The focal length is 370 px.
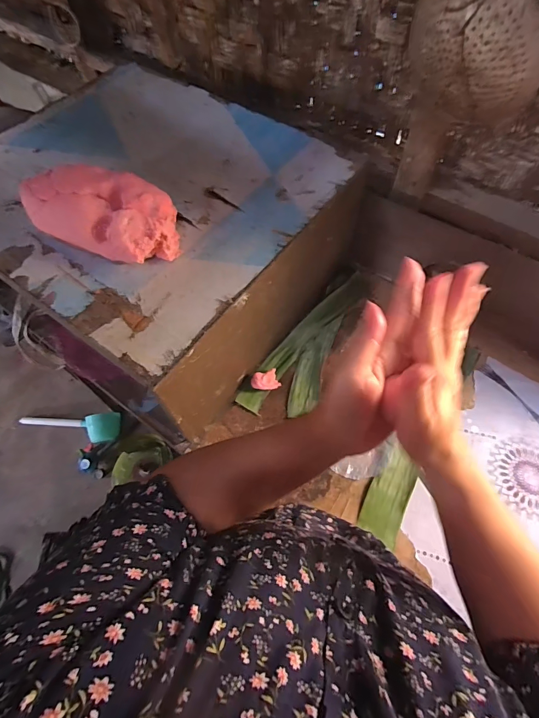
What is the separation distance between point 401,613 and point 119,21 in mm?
1377

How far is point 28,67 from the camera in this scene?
3.935 feet

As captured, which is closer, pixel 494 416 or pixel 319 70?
pixel 494 416

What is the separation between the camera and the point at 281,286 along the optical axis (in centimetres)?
58.9

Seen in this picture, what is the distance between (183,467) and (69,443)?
4.292 ft

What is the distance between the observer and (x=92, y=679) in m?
0.17

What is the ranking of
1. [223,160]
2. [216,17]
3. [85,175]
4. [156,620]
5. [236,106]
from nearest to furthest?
[156,620] → [85,175] → [223,160] → [236,106] → [216,17]

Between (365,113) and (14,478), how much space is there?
154.5 centimetres

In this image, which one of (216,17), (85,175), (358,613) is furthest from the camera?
(216,17)

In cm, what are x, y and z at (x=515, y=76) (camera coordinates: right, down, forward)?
(29.1, -33.5, 44.2)

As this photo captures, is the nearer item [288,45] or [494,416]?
[494,416]

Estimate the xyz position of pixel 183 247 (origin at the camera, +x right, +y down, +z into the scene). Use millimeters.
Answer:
(-125, -162, 538)

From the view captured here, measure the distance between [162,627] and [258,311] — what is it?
42.6 cm

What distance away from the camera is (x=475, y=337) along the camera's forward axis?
740mm

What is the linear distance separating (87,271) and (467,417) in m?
0.66

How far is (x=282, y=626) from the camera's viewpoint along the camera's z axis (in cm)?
23.9

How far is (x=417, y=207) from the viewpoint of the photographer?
2.284ft

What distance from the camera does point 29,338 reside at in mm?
773

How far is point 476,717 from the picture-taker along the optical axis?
0.682ft

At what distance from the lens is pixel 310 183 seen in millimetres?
603

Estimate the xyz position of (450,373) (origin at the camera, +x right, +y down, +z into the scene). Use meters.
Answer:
(0.141, 0.011, 0.289)

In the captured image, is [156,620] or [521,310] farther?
[521,310]

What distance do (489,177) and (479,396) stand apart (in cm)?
43.0
